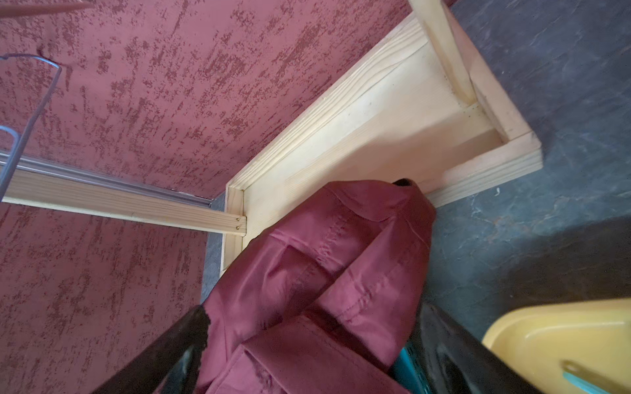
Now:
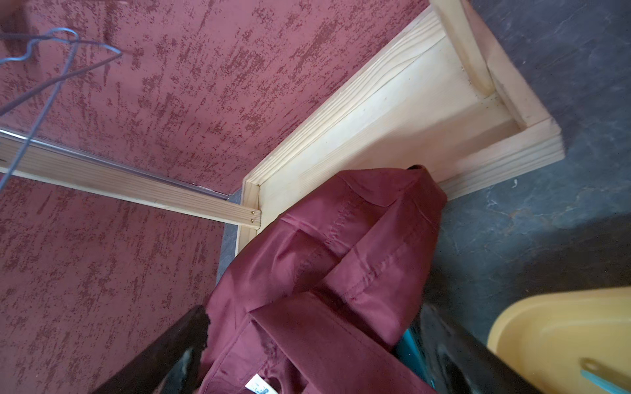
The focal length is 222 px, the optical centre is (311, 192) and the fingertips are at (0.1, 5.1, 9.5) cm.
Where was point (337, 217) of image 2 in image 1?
[328, 233]
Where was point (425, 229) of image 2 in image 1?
[418, 248]
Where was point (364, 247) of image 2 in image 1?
[358, 269]
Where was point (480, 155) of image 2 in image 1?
[466, 166]
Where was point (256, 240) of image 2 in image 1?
[244, 256]
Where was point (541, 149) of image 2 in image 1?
[522, 161]
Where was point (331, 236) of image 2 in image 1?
[323, 253]
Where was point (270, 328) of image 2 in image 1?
[263, 358]
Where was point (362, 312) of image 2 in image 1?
[359, 333]
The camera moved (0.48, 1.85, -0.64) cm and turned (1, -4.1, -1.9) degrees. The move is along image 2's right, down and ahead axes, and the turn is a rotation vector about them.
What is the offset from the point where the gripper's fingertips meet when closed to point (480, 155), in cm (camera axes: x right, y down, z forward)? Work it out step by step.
In image 1: (466, 166)
Lens distortion: small
Without the rotation = (466, 166) rotated by (-1, 4.1, 1.9) degrees = (491, 174)
Disparity in y = 174 - 155 = 19 px
Pixels from centre = 174 - 192 = -18 px
Depth = (focal length * move down - pixels from centre * move ahead) / disparity = (222 * 1.85 - (-18) * (-0.64)) / 19 = (410.7 - 11.52) / 19 = 399.18 / 19 = 21.0 cm
Right of the camera ~ 16.0 cm
Down from the camera ~ -3.3 cm
From the fingertips = (right, down, depth) - fingertips = (16.0, -3.3, 21.0) - (0.1, 5.1, 9.5) = (15.9, -8.4, 11.5) cm
Between the fingers? no
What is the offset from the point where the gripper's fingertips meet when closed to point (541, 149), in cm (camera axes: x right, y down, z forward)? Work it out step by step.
In image 1: (522, 161)
Lens distortion: small
Without the rotation = (522, 161) rotated by (-1, 4.1, 1.9) degrees = (555, 171)
Disparity in y = 171 - 149 = 22 px
Pixels from centre = 171 - 192 = -21 px
Depth = (focal length * move down - pixels from centre * move ahead) / disparity = (222 * 1.85 - (-21) * (-0.64)) / 22 = (410.7 - 13.44) / 22 = 397.26 / 22 = 18.1 cm
Right of the camera ~ 18.9 cm
Down from the camera ~ -3.3 cm
From the fingertips = (right, down, depth) - fingertips = (18.9, -3.3, 18.1) - (0.1, 5.1, 9.5) = (18.8, -8.4, 8.6) cm
Between the fingers? no
